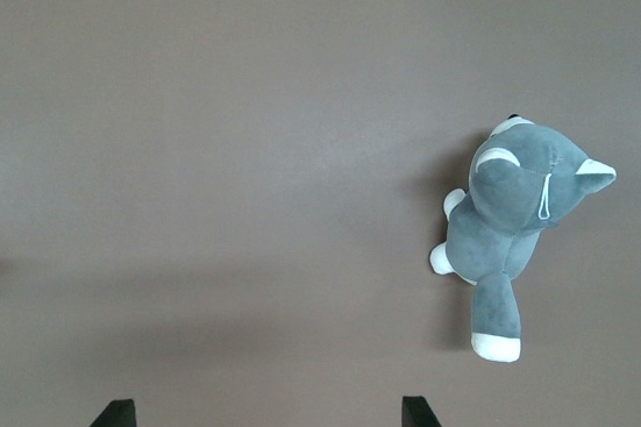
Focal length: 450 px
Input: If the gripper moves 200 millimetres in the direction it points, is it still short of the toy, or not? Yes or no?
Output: Yes.
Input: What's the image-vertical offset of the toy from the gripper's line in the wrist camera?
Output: In end-effector coordinates, the vertical delta from the gripper's pointing axis to the toy is 91 millimetres up.
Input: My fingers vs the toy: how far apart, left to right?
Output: Seen from the wrist camera, the toy is offset from the fingertips by 242 millimetres right.
